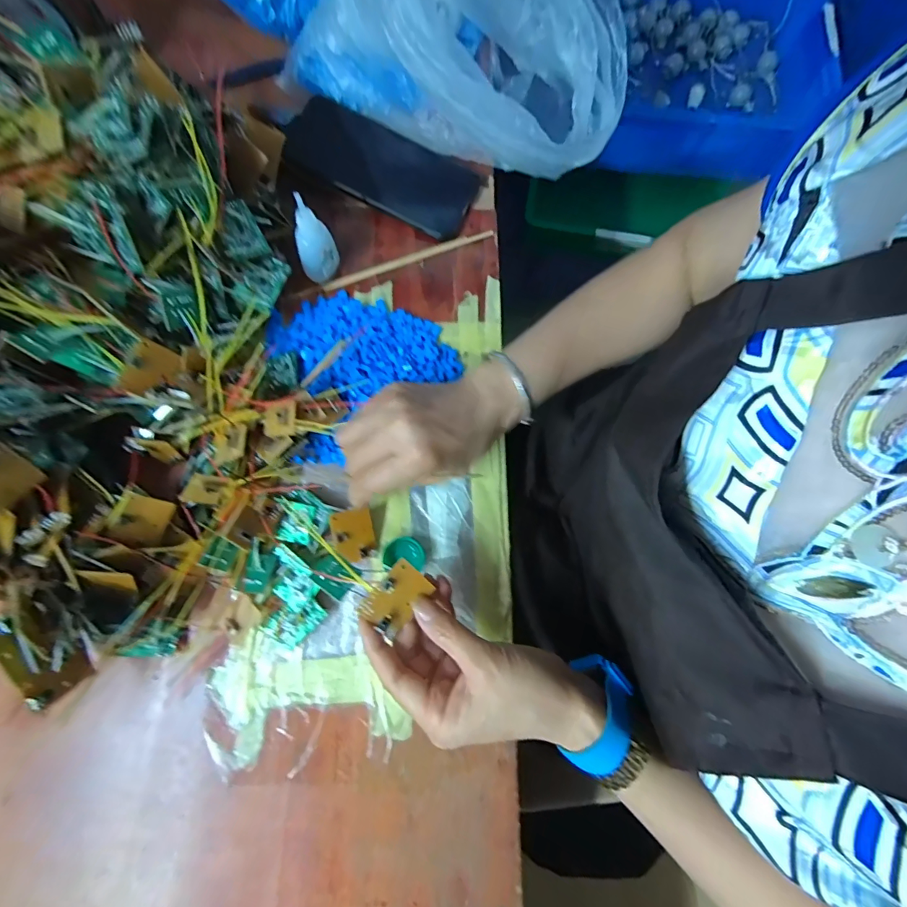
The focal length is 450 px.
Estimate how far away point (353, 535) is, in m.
0.339
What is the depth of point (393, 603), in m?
0.278
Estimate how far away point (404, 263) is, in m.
0.407
